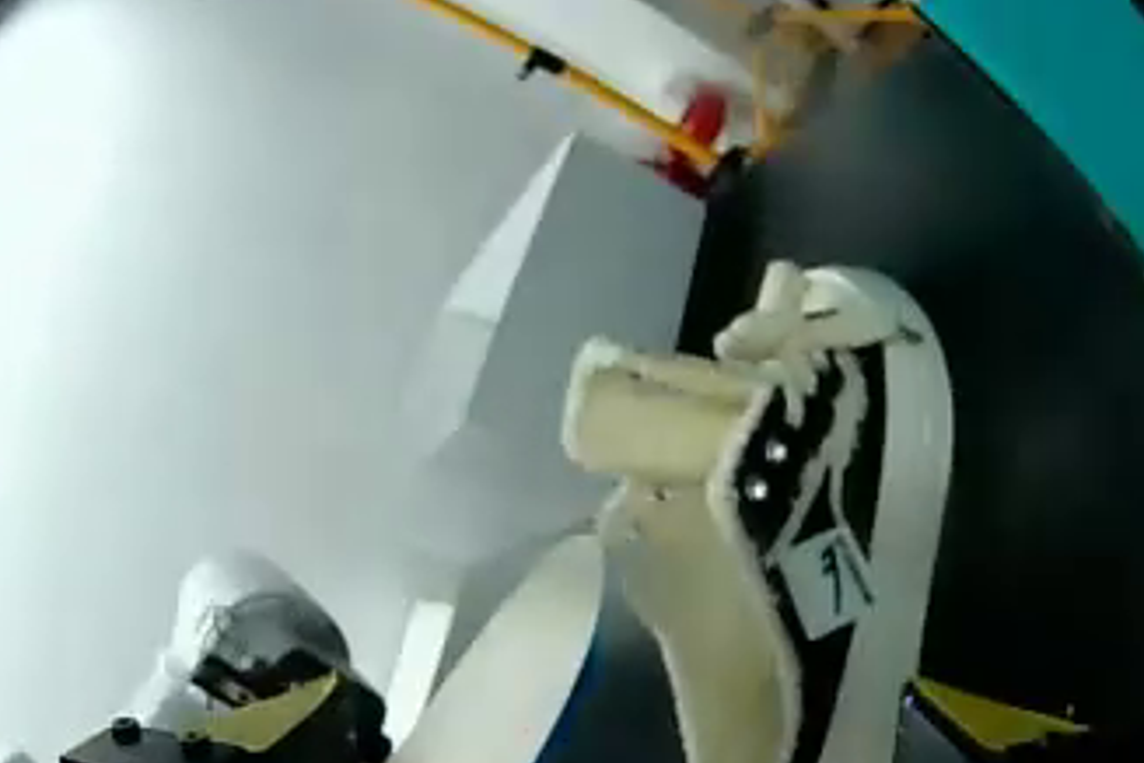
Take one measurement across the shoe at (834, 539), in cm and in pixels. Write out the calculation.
True span: about 13.2 cm
Endpoints: (639, 612), (943, 499)
Span in the image = sqrt((943 - 639)^2 + (612 - 499)^2) = 324 px
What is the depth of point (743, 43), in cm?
221.0
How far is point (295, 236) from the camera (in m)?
1.651
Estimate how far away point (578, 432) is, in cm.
30.7
